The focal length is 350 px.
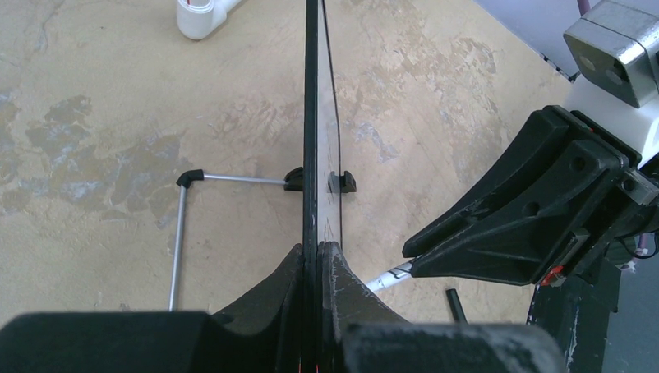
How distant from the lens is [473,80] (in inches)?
19.94

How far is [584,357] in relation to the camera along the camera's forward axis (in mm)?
408

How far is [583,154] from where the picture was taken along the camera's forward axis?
174 mm

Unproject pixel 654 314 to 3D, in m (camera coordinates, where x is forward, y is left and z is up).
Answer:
(0.471, -0.448, -0.176)

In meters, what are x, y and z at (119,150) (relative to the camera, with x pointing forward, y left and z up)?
(0.318, 0.188, 0.032)

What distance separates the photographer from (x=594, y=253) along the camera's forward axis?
7.73 inches

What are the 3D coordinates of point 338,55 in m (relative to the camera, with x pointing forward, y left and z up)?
(0.437, -0.011, 0.162)

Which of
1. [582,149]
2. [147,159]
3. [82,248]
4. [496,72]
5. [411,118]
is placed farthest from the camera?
[496,72]

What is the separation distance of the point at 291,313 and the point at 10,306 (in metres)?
0.290

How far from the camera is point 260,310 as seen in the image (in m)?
0.077

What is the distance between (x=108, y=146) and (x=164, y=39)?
5.11 inches

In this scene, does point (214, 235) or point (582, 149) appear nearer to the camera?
point (582, 149)

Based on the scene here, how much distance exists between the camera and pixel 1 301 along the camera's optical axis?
0.258 metres

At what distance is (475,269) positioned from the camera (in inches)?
8.55

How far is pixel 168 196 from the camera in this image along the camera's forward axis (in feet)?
1.047

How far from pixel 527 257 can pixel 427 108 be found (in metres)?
0.289

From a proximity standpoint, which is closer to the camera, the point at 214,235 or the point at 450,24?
the point at 214,235

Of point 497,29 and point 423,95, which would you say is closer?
point 423,95

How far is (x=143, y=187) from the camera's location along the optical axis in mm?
315

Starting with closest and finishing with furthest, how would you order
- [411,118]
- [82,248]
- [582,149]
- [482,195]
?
1. [582,149]
2. [482,195]
3. [82,248]
4. [411,118]

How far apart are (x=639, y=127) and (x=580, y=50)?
4.8 cm

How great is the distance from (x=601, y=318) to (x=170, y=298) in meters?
0.506

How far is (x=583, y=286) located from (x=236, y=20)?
0.540 metres
